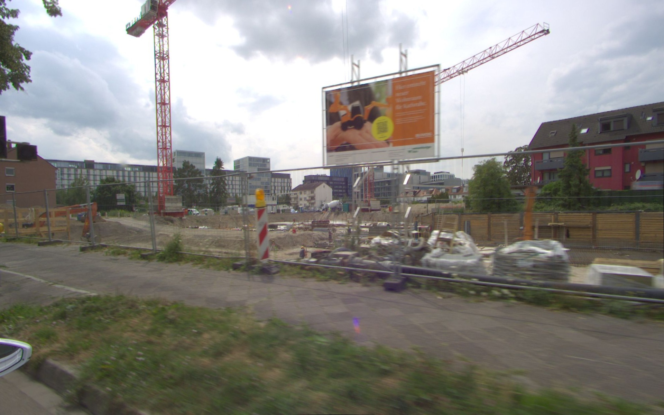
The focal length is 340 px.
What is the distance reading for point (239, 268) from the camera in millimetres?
7084

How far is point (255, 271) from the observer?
6.73 m

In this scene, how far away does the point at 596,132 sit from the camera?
45.0m

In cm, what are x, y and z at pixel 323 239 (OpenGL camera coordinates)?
(-115, -323, -4374)

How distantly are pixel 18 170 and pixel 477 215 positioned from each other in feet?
249

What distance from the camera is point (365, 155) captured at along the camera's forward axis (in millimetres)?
8653

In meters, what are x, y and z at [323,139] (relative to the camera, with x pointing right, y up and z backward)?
(-0.23, 1.93, -9.14)

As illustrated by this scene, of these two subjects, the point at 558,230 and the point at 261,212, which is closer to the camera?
the point at 261,212

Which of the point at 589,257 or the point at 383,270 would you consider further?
the point at 589,257

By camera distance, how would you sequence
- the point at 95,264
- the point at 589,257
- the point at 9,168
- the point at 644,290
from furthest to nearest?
the point at 9,168 → the point at 589,257 → the point at 95,264 → the point at 644,290

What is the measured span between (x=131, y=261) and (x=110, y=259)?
742 mm

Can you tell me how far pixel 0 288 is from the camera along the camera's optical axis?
6.18m

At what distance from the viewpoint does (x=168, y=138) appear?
71019mm

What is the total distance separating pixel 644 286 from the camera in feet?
16.2

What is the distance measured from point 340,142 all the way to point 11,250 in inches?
439

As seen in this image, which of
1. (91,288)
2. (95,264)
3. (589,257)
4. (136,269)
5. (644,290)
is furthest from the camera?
(589,257)

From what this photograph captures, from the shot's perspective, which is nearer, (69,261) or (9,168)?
(69,261)

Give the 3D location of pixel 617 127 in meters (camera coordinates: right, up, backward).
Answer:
(36.09, 10.56, -43.05)

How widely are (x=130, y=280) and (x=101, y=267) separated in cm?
212

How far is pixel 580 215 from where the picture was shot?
3218 cm

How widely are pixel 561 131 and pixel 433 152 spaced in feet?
173

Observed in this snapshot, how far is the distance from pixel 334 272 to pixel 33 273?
6.46 metres

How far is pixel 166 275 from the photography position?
6.70m
